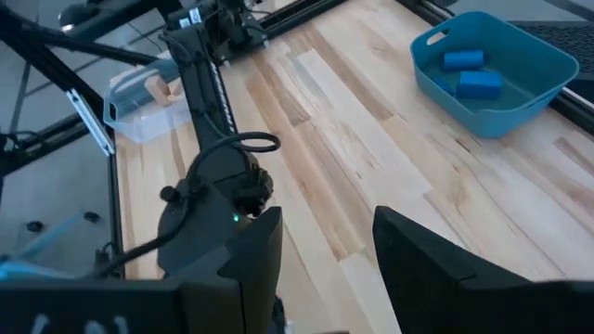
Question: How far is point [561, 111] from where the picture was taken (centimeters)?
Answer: 45.4 cm.

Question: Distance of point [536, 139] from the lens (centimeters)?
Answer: 44.4 cm.

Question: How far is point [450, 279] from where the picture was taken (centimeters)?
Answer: 6.0 cm.

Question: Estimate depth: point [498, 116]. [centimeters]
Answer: 40.0 cm.

